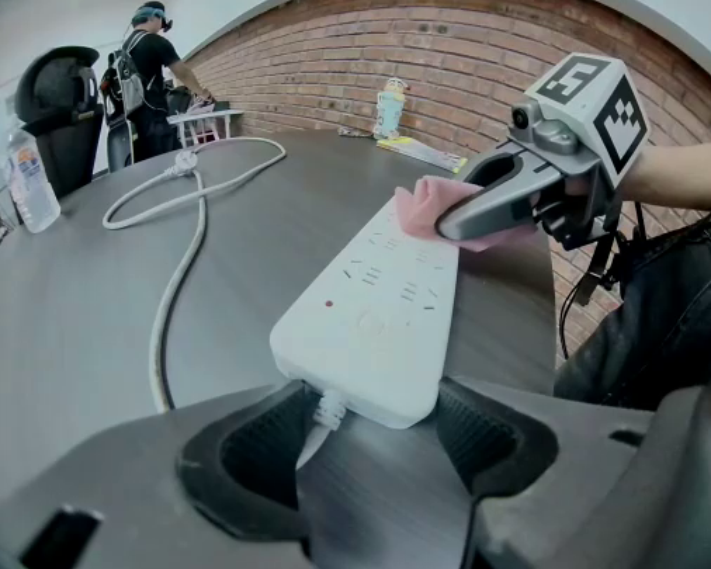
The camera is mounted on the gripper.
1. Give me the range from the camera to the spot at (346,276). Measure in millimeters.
Depth: 131 mm.
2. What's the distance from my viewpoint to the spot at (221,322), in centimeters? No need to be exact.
About 13 cm.
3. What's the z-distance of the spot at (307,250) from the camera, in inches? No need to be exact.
Roughly 7 in.
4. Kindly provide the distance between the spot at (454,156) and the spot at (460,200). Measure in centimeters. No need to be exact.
roughly 64 cm
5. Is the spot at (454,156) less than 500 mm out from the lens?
no
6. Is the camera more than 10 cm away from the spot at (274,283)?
yes
